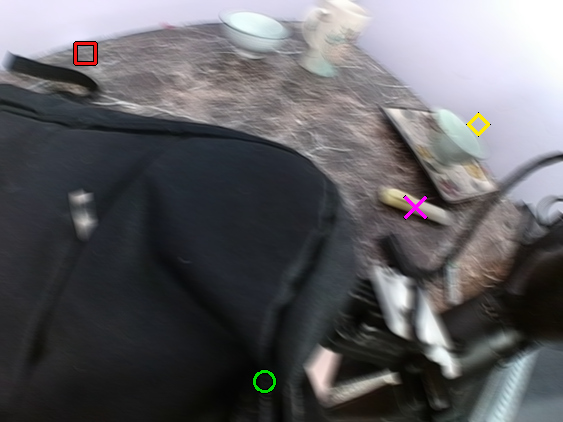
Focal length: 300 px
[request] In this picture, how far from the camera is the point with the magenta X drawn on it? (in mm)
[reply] 372
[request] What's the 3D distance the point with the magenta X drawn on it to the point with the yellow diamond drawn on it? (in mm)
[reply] 423
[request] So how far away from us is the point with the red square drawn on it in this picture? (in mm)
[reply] 369
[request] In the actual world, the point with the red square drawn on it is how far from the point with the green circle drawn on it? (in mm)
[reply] 514
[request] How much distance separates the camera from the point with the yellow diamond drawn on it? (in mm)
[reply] 586
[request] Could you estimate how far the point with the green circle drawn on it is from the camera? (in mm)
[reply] 76
